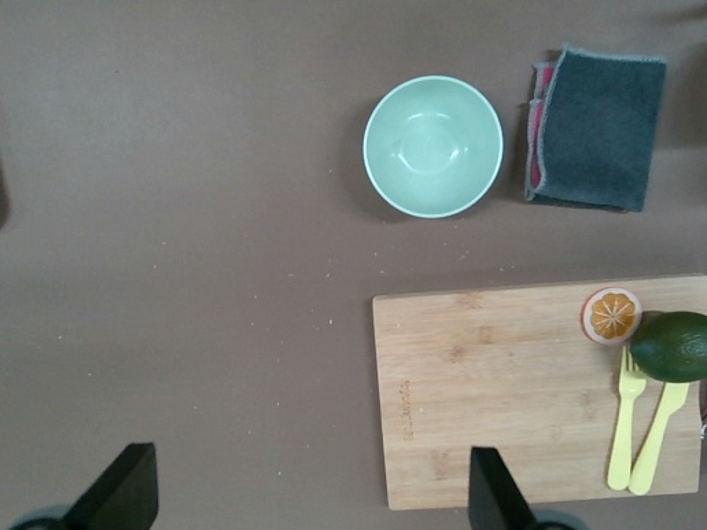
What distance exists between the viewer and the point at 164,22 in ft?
1.617

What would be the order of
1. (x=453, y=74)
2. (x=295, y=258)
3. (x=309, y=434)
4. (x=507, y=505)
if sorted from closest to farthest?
(x=507, y=505), (x=453, y=74), (x=295, y=258), (x=309, y=434)

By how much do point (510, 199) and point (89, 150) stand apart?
413mm

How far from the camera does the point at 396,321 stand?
1.735ft

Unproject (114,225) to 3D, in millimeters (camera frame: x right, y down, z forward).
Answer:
(-241, -40, 533)

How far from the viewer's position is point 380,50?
0.490 m

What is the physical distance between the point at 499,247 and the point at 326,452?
284mm

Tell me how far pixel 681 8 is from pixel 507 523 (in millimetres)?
528

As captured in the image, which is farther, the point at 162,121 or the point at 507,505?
the point at 162,121

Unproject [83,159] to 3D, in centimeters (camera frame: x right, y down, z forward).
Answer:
(-26.7, -10.4, 52.1)

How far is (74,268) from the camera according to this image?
544mm

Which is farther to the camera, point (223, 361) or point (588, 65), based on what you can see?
point (223, 361)

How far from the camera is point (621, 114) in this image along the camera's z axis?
0.478 meters

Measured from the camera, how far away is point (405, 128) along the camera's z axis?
1.596 ft

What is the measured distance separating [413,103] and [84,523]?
424 mm

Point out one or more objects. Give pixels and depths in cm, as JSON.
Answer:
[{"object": "wooden cutting board", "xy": [515, 389], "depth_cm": 53.7}]

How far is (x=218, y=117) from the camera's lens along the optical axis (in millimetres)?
508

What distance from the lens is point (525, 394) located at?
1.765 ft
